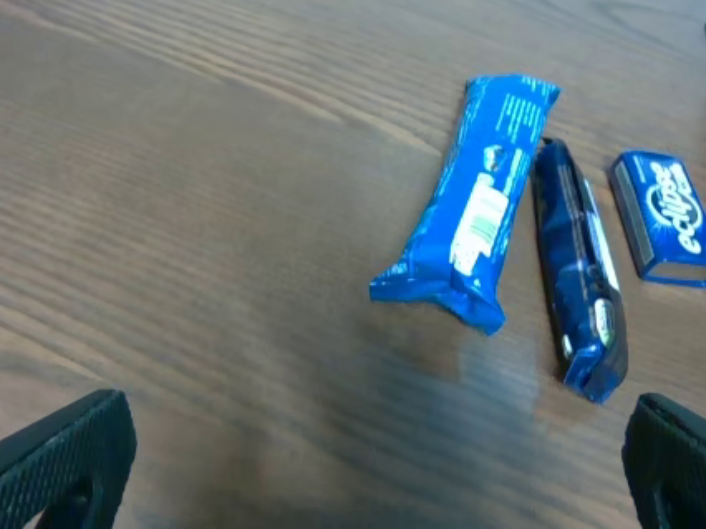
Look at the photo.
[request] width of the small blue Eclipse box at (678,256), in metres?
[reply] Roughly 0.043 m.
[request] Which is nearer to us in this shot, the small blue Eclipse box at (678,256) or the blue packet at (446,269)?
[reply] The blue packet is closer to the camera.
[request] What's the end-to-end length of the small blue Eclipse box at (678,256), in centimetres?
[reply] It comes to about 7.9 cm.
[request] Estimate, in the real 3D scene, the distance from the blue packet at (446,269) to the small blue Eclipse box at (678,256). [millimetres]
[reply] Just about 131 mm.
